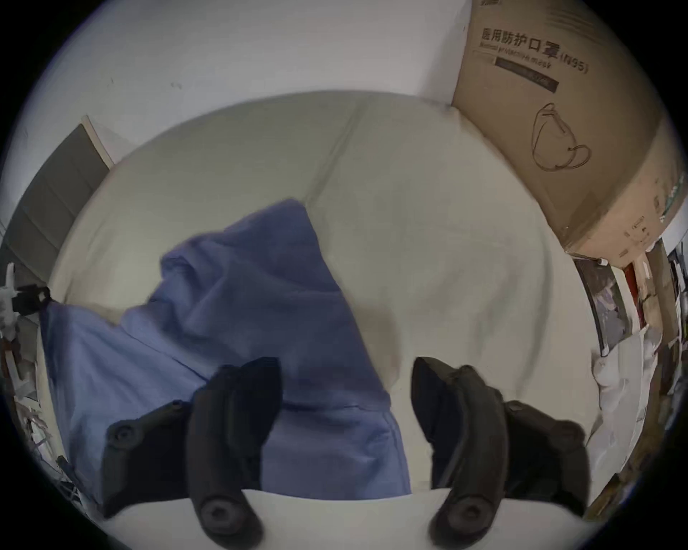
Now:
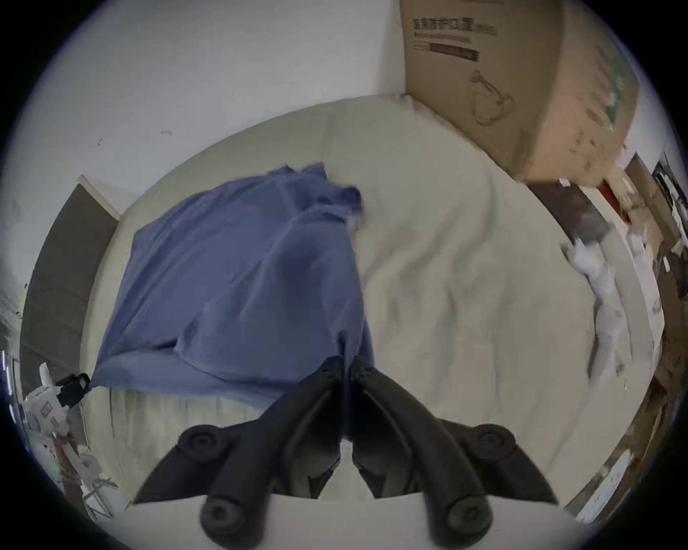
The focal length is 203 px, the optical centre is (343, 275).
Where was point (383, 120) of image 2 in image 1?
[424, 127]
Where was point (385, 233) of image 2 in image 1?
[402, 311]
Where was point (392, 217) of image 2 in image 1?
[418, 283]
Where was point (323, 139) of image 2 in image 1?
[342, 129]
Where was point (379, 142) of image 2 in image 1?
[416, 152]
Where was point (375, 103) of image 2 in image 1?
[415, 106]
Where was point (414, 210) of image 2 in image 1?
[452, 277]
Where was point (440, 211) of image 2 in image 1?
[486, 286]
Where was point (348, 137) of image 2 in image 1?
[376, 135]
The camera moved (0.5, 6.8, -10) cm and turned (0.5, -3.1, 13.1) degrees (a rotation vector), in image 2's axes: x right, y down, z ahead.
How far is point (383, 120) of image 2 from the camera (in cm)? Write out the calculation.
In image 1: (424, 127)
Lens distortion: too large to triangulate
Estimated depth ≈ 40.4 cm
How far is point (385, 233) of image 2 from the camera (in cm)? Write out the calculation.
In image 1: (402, 311)
Lens distortion: small
Without the rotation = (402, 311) rotated by (-0.5, 3.1, -13.1) degrees = (421, 298)
Parallax in y = 298 - 233 = 65 px
Pixels from centre = 298 - 275 = 23 px
Depth = (focal length * move down - pixels from centre * move ahead) / parallax = (203 * 6.8 - 23 * (-10)) / 65 = (1380.4 - (-230)) / 65 = 1610.4 / 65 = 24.8 cm
